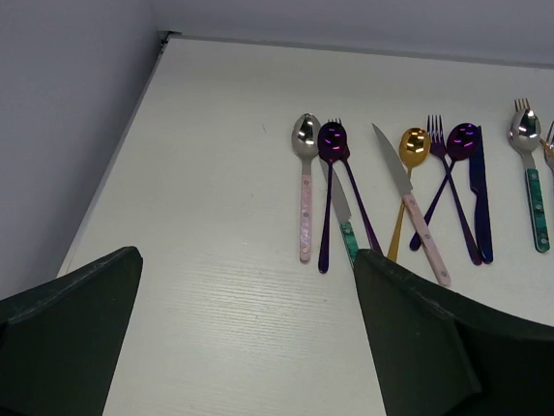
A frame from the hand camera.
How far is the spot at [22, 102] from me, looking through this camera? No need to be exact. 382 millimetres
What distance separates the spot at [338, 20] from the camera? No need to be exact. 623 millimetres
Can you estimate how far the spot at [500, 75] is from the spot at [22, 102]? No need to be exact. 651 millimetres
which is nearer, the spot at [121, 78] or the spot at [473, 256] The spot at [473, 256]
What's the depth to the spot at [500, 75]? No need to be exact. 592 millimetres
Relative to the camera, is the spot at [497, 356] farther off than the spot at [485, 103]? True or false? False
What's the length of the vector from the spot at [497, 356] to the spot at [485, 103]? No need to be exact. 594 millimetres
